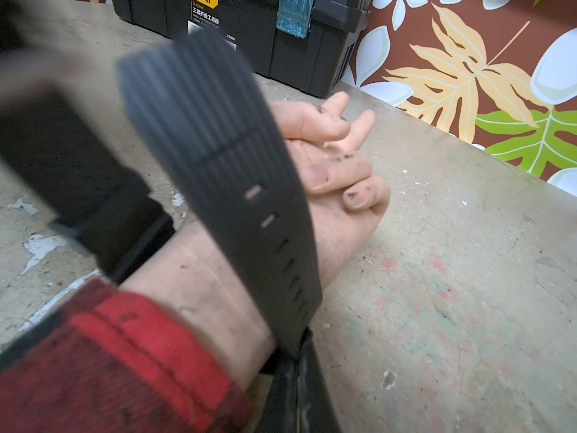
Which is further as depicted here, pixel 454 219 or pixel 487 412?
pixel 454 219

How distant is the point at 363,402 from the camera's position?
11.3 centimetres

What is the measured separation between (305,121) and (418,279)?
5.22 inches

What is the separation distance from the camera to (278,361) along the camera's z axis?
0.286 ft

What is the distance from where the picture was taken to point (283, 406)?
64 mm

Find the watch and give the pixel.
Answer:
[220, 168]

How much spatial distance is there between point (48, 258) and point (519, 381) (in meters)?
0.266

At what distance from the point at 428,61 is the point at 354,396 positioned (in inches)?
21.02

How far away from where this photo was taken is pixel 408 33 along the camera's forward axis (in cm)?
44.6

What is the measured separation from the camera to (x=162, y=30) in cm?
41.3

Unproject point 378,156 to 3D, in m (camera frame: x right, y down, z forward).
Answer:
(0.112, -0.070, 0.298)

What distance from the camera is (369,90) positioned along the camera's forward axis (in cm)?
52.6

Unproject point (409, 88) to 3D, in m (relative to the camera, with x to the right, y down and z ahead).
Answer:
(0.243, -0.240, 0.481)

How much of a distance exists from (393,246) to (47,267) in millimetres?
215

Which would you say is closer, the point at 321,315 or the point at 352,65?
the point at 321,315

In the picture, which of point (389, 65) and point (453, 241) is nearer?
point (453, 241)

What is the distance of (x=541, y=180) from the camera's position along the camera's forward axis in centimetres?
38.1

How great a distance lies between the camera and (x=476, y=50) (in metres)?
0.402
